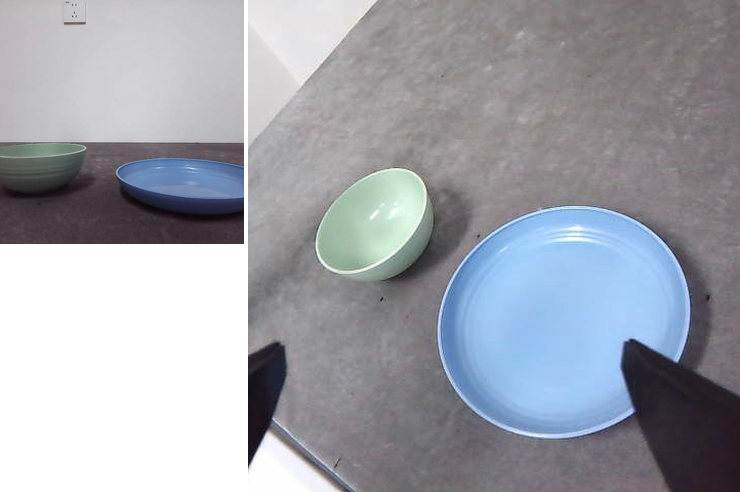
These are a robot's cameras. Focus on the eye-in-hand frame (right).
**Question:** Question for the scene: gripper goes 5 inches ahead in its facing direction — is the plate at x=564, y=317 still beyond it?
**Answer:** yes

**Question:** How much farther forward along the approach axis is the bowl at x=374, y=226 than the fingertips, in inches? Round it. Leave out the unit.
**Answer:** 16

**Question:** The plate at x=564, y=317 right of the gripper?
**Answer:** yes

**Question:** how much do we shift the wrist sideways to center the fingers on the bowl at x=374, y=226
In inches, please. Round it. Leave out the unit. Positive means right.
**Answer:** -4

